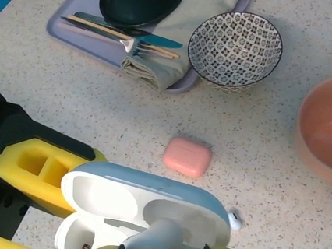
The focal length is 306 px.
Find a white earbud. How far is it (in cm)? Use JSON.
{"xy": [160, 247], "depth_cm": 9.5}
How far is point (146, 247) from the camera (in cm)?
9.4
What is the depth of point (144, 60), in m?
0.450
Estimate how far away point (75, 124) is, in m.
0.467
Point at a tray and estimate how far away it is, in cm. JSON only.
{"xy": [76, 5], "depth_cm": 55.8}
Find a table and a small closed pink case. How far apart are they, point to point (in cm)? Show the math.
Table: at (284, 230), depth ≈ 35.1 cm
Small closed pink case: at (187, 156), depth ≈ 38.8 cm
Difference in the image plane ≈ 13.8 cm
Depth difference = 38.8 - 35.1 = 3.7 cm
Total distance = sqrt(difference in the image plane^2 + depth difference^2) = sqrt(13.8^2 + 3.7^2) = 14.3 cm
